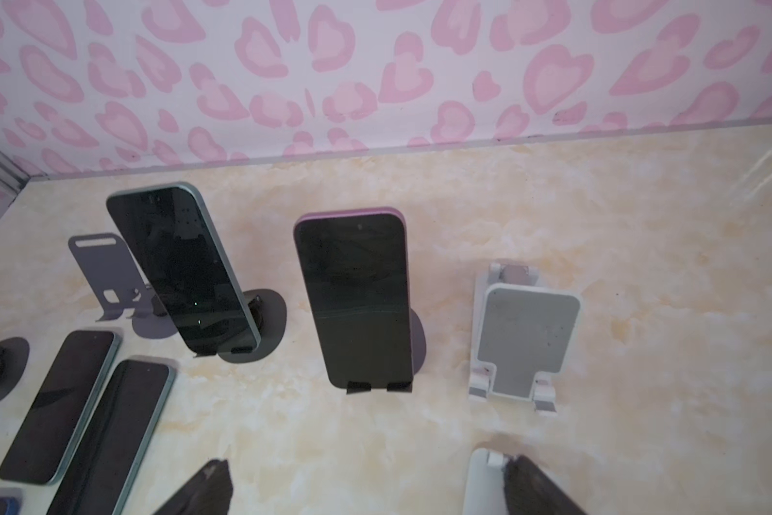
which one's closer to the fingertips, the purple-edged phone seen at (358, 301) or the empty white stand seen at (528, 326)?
the purple-edged phone
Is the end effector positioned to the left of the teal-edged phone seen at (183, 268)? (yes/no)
no
